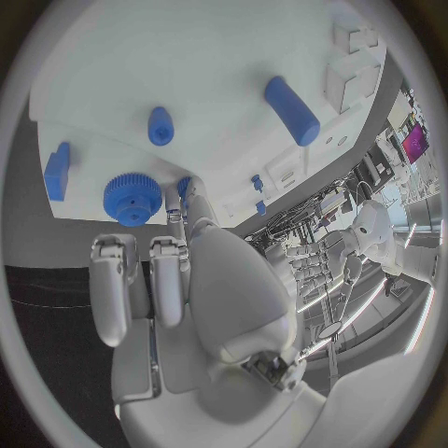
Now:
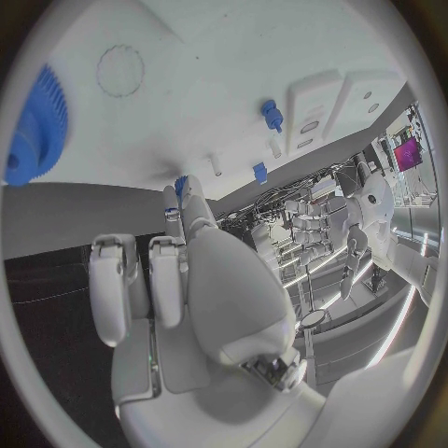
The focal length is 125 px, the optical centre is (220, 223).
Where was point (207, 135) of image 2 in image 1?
[223, 196]
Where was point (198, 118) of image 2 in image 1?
[217, 191]
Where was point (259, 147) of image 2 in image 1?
[256, 193]
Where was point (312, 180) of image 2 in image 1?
[317, 198]
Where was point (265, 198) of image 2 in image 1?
[275, 220]
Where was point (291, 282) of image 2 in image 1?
[314, 301]
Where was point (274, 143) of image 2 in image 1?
[265, 189]
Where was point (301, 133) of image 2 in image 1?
[282, 180]
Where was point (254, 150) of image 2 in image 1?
[253, 196]
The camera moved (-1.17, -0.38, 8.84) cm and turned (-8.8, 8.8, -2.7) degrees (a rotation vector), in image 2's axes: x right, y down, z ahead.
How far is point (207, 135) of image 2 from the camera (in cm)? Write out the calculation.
Match in image 1: (223, 196)
Lens distortion: too large to triangulate
Estimated depth ≈ 9.6 cm
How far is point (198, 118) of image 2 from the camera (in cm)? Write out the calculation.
Match in image 1: (217, 191)
Lens distortion: too large to triangulate
Estimated depth ≈ 7.6 cm
